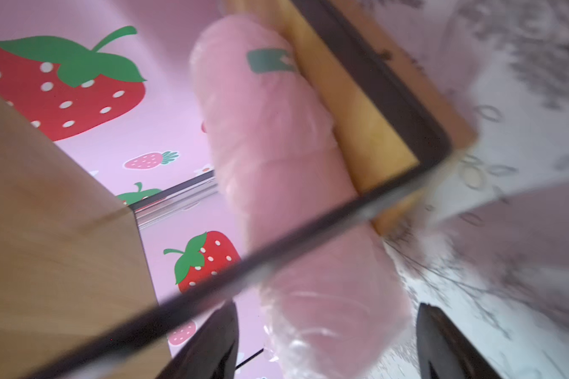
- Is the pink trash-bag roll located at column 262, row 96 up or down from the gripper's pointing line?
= up
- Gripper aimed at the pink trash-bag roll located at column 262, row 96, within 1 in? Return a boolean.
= False
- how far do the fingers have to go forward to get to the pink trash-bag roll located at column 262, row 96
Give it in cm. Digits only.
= 4.4
